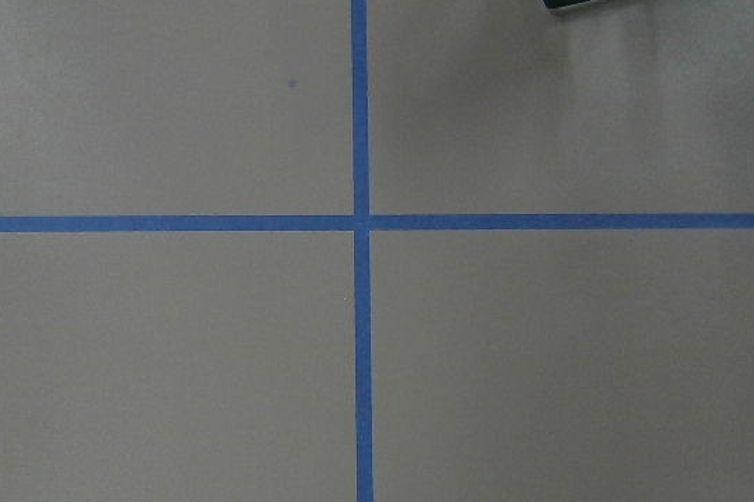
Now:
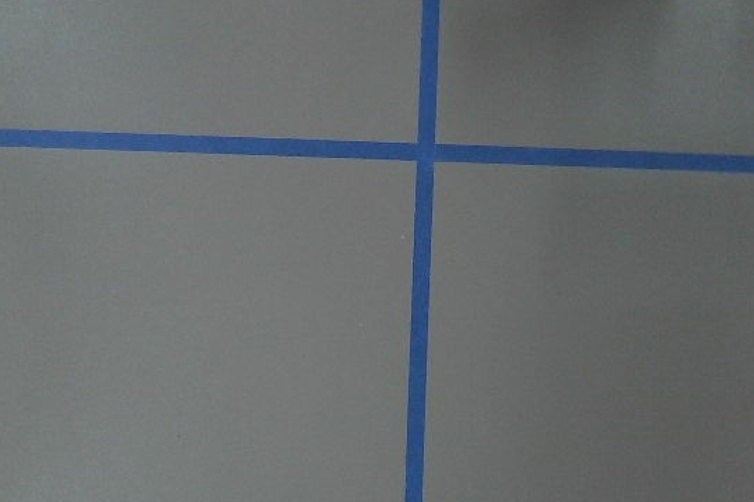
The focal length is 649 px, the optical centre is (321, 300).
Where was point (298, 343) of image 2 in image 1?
[254, 399]
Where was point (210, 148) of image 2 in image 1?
[169, 227]
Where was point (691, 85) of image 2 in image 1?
[593, 155]
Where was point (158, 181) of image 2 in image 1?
[123, 257]
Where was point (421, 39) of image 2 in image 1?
[353, 124]
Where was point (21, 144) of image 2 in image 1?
out of view
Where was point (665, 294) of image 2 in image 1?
[582, 340]
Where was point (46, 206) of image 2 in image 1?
[22, 284]
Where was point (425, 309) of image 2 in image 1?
[368, 363]
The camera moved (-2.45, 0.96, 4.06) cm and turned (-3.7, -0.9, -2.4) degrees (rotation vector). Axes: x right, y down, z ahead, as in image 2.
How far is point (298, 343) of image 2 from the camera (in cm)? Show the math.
In image 1: (254, 399)
Lens distortion: small
With the camera's turn undone = (254, 399) rotated by (3.7, 0.9, 2.4) degrees = (262, 354)
Shift in x = 262 - 298 = -36 px
Pixels from centre = 262 - 321 = -59 px
Depth = (focal length * move right - pixels from centre * move ahead) / shift = (649 * (-2.45) - (-59) * 4.06) / (-36) = (-1590.05 - (-239.54)) / (-36) = -1350.51 / (-36) = 37.5 cm
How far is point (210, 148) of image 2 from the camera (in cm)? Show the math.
In image 1: (169, 227)
Lens distortion: small
With the camera's turn undone = (169, 227) rotated by (3.7, 0.9, 2.4) degrees = (182, 178)
Shift in y = 178 - 148 = 30 px
Pixels from centre = 178 - 300 = -122 px
Depth = (focal length * move down - pixels from centre * move ahead) / shift = (649 * 0.96 - (-122) * 4.06) / 30 = (623.04 - (-495.32)) / 30 = 1118.36 / 30 = 37.3 cm
